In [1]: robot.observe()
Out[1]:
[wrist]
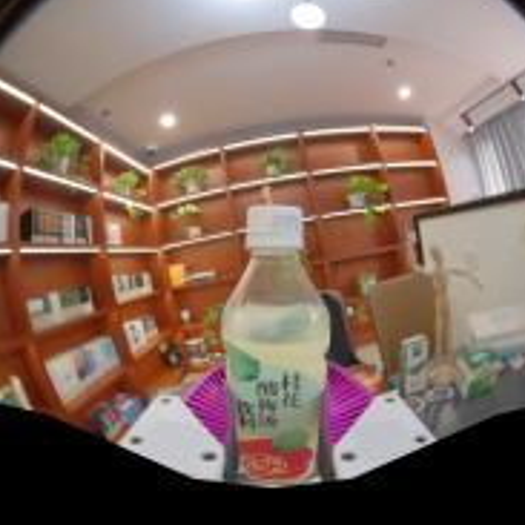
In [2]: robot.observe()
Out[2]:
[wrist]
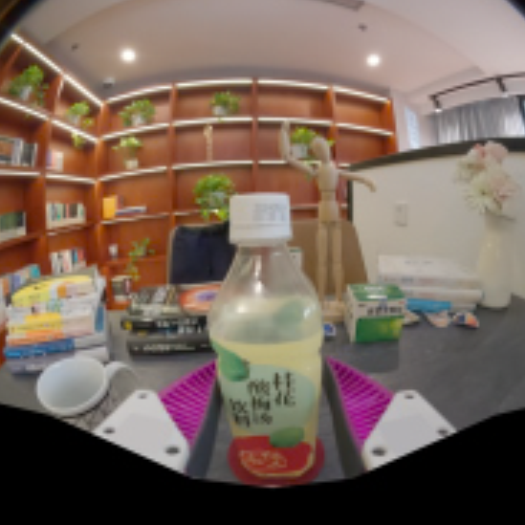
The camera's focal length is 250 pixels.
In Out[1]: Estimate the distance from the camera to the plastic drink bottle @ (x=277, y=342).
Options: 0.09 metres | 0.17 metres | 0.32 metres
0.09 metres
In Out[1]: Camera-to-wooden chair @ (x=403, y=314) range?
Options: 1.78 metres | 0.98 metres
0.98 metres
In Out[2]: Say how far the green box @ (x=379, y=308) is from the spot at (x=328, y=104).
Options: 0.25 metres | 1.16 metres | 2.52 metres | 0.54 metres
2.52 metres
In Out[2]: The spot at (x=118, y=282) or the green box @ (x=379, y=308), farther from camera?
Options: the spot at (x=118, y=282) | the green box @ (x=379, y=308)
the spot at (x=118, y=282)
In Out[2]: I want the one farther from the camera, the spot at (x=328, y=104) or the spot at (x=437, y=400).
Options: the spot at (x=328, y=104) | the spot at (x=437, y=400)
the spot at (x=328, y=104)
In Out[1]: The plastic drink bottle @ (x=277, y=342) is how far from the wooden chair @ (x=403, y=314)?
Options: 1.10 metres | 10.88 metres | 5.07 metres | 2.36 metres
1.10 metres
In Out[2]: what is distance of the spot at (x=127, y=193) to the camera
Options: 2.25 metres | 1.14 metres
2.25 metres
